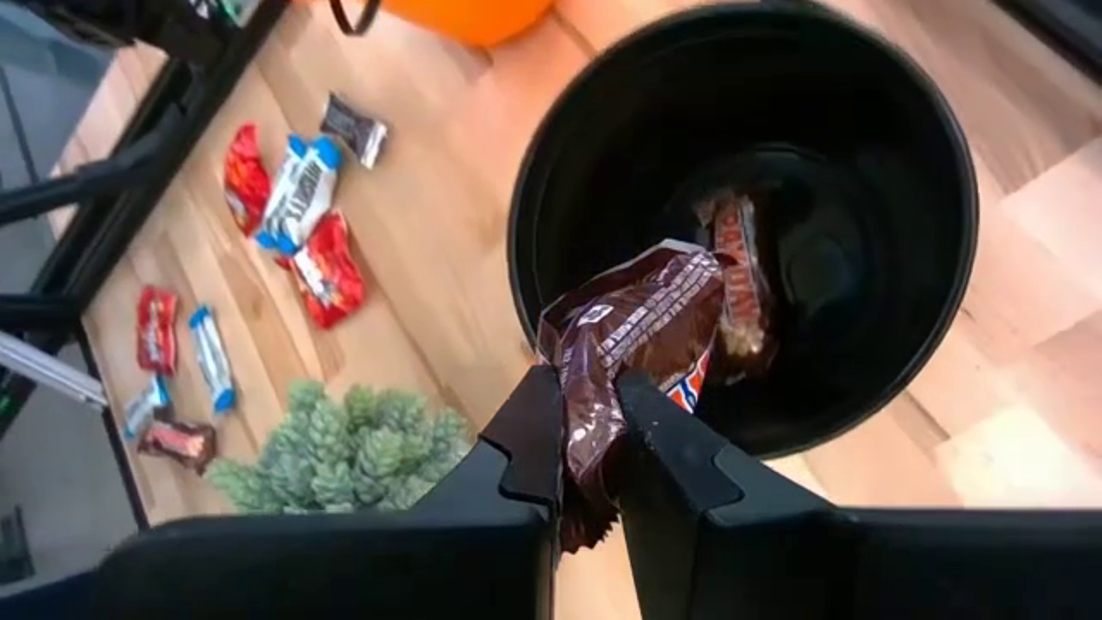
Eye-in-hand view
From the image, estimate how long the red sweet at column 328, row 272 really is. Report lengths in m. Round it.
Estimated 0.07 m.
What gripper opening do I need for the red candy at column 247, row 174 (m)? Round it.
0.04 m
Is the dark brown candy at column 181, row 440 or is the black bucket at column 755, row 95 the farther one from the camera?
My answer is the dark brown candy.
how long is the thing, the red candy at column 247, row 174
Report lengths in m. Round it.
My estimate is 0.07 m.
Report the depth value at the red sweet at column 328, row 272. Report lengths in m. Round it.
I'd estimate 0.41 m.
